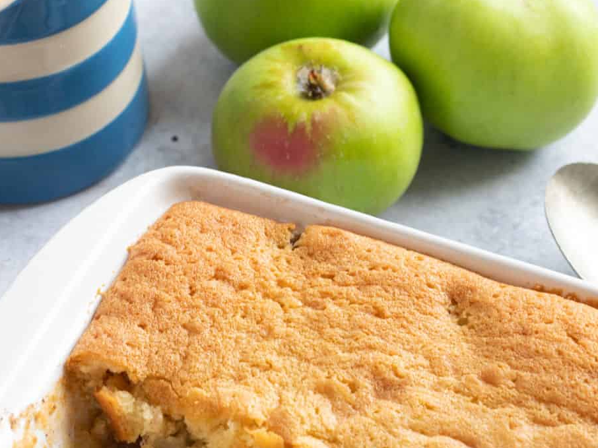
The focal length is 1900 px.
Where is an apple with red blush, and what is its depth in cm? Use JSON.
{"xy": [321, 124], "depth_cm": 68.6}
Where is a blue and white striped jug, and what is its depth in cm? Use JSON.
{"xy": [20, 51], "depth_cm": 67.6}
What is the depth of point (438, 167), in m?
0.74
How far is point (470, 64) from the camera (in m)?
0.71
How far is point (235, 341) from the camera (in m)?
0.62
